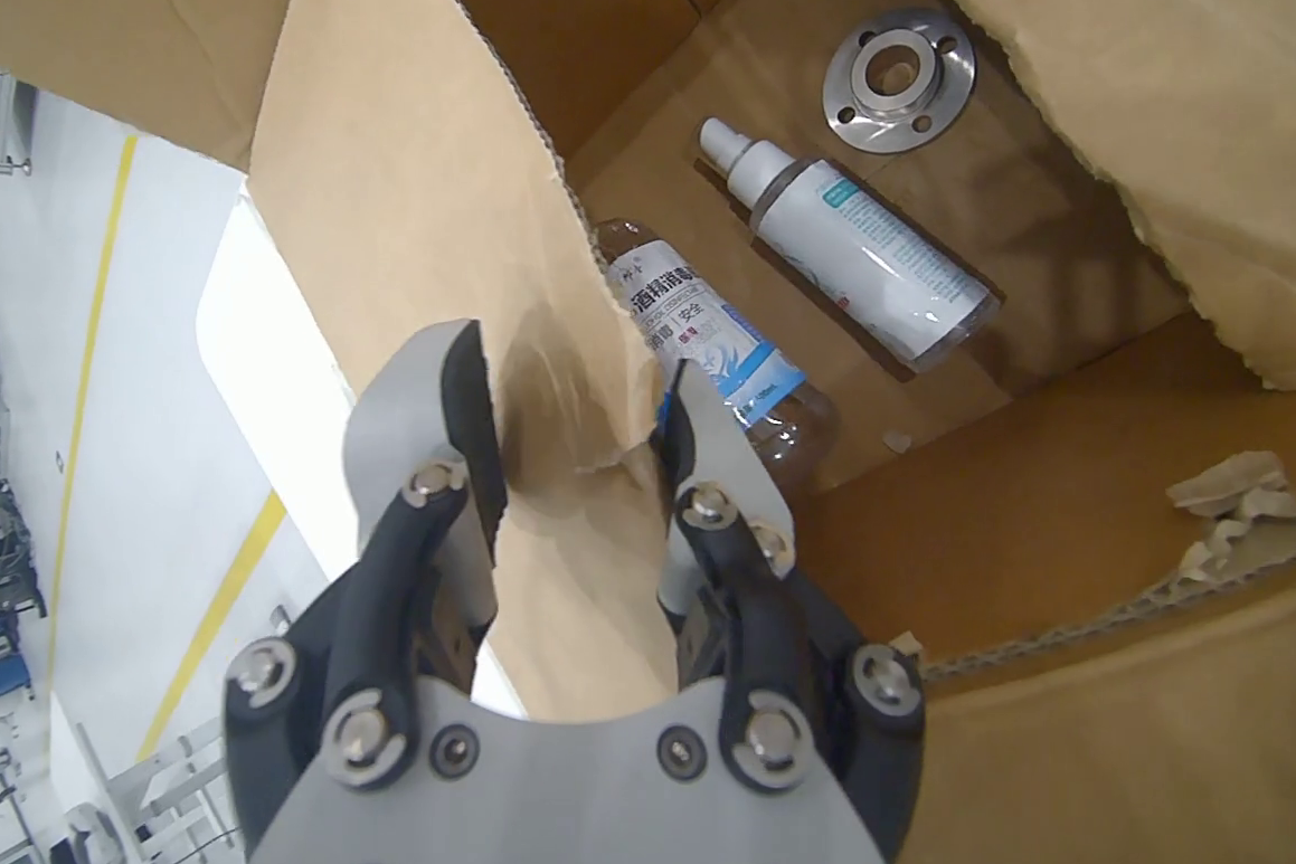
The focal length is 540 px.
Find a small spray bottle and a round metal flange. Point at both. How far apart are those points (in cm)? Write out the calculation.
Small spray bottle: at (883, 253), depth ≈ 20.3 cm
Round metal flange: at (898, 85), depth ≈ 22.2 cm
Gap across the image ≈ 8.0 cm
Depth gap = 22.2 - 20.3 = 1.9 cm
Straight-line distance = √(gap across the image² + depth gap²) = √(8.0² + 1.9²) = 8.2 cm
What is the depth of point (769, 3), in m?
0.239
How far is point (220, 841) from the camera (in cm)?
254.5
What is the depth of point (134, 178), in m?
1.904
